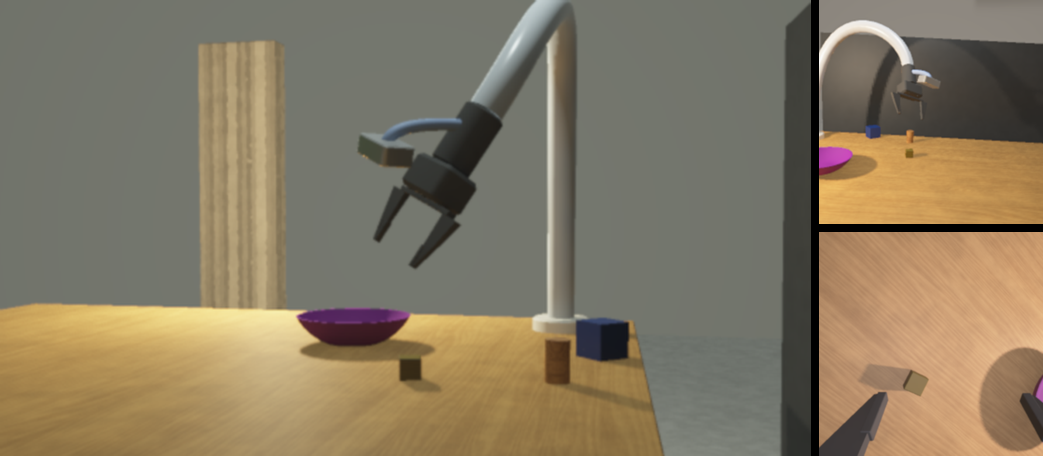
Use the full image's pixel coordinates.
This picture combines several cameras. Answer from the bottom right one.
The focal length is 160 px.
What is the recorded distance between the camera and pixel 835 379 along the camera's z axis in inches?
8.87

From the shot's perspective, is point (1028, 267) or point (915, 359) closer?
point (915, 359)

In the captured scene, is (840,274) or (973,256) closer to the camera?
(840,274)

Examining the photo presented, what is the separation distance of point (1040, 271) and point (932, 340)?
10.06 inches

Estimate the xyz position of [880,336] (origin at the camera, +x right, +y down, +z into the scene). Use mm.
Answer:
(-72, -10, 239)

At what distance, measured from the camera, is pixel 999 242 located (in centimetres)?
28.6

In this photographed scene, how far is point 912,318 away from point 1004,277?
185 mm

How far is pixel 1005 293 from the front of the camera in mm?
287

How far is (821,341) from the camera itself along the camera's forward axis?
223mm

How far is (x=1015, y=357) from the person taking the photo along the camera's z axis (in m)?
0.288

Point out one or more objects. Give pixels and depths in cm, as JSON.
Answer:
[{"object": "cube", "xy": [915, 382], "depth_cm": 22.2}]

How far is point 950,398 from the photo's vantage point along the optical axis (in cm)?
25.9

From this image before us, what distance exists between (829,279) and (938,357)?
7.26 inches

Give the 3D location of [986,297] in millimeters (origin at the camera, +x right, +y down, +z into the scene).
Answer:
(96, -82, 278)

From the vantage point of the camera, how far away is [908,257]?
250 millimetres

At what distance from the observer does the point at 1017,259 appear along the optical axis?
0.294 m

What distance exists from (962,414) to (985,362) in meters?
0.093
